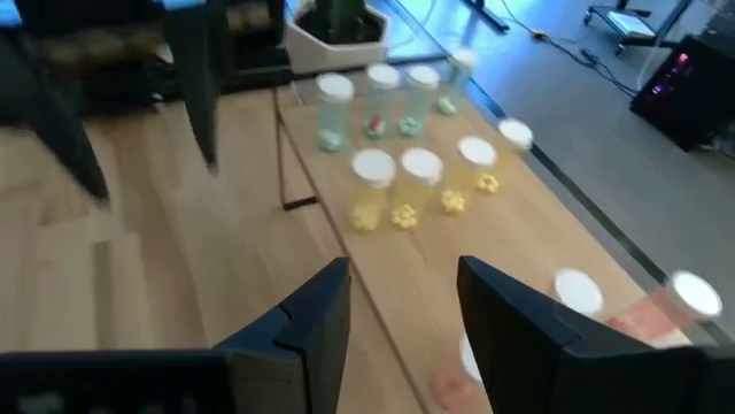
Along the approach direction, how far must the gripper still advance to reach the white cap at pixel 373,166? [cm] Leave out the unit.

13.2

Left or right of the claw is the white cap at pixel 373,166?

left

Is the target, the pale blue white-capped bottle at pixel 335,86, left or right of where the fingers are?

left

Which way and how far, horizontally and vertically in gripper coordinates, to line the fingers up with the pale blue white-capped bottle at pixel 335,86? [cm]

4.1 left, then 4.2 up

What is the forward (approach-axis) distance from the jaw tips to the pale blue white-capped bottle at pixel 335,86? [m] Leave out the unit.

0.198

